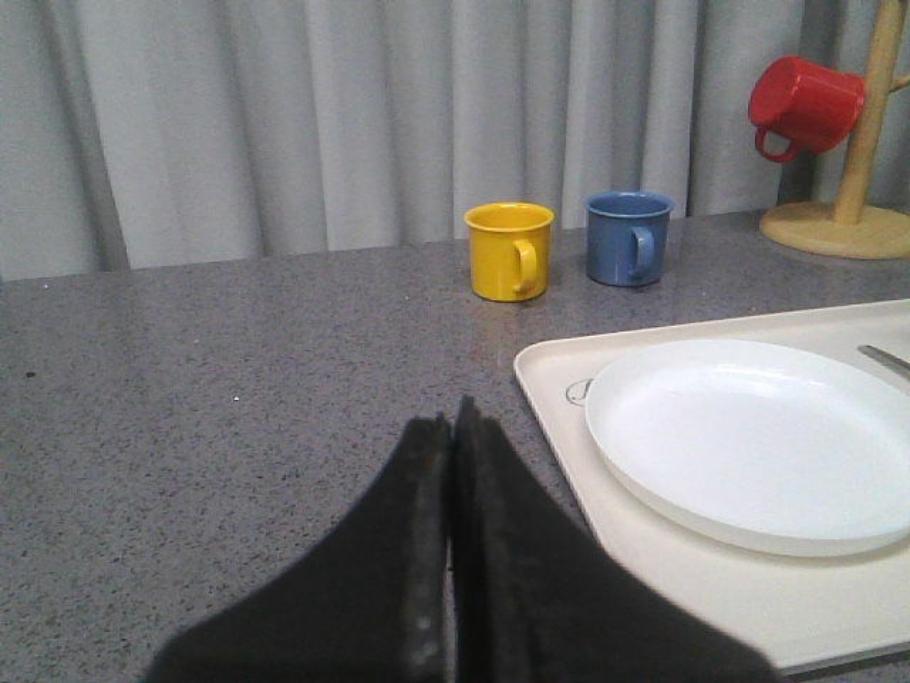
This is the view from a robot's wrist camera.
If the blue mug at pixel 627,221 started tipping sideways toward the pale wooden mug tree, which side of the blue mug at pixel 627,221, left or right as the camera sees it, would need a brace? right
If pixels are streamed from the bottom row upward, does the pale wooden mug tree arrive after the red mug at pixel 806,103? no
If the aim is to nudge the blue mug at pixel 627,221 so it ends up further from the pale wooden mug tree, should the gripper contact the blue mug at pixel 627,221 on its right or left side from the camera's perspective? right
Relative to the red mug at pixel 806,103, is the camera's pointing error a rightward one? no
